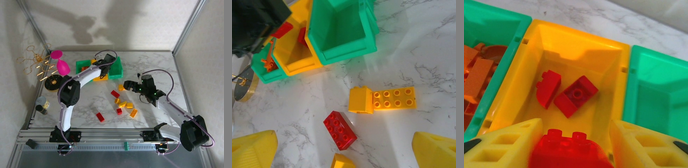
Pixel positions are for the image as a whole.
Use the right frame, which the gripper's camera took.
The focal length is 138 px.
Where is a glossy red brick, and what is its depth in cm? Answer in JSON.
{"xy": [568, 152], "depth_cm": 6.6}
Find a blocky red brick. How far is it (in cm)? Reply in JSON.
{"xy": [576, 96], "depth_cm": 19.3}
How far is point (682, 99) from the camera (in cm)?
20.6
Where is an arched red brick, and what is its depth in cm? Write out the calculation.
Position in the image: (549, 93)
Edge pixels: (539, 102), (555, 72)
Size in the image = √((555 − 539)² + (102 − 72)²) = 34 px
True size ≈ 4.5 cm
Distance from the camera = focal length × true size ÷ size in the image = 138 × 4.5 ÷ 34 = 18.3 cm
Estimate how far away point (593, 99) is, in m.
0.212
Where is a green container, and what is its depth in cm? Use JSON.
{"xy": [489, 21], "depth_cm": 16.9}
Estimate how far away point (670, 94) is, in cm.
22.7
